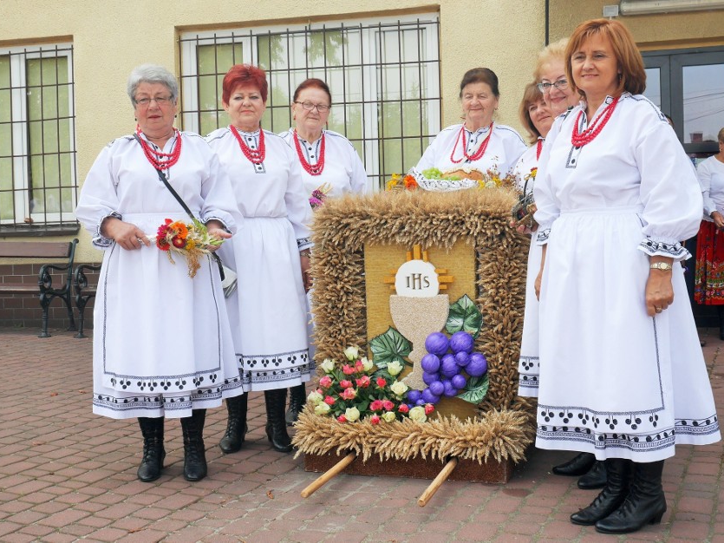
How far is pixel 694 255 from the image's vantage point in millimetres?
8816

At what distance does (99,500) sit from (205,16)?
6502mm

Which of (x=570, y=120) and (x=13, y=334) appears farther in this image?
(x=13, y=334)

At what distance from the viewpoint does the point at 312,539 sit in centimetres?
351

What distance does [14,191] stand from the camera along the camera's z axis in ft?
34.5

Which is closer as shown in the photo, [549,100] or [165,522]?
[165,522]

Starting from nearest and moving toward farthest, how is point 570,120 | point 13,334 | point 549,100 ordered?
point 570,120 < point 549,100 < point 13,334

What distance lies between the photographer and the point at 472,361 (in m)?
4.20

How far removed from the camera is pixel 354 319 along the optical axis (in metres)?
4.48

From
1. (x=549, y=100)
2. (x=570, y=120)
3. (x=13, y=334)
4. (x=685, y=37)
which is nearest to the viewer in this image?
(x=570, y=120)

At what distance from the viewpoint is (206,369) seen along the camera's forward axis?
14.4 feet

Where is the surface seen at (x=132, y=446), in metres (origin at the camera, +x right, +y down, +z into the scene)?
(-1.37, 1.04, 5.17)

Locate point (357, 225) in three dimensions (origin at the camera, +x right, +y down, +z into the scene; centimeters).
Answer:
(-2, -23, 441)

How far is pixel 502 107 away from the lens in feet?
28.5

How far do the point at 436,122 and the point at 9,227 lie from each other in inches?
212

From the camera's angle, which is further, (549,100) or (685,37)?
(685,37)

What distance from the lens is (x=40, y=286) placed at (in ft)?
32.0

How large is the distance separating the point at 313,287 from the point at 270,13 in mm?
5439

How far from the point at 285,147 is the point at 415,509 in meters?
2.33

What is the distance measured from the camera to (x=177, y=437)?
533cm

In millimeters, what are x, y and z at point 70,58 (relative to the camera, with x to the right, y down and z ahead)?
(-3423, -2501, 10168)

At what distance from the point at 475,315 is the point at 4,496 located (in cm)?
246

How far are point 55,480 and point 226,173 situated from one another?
6.08 feet
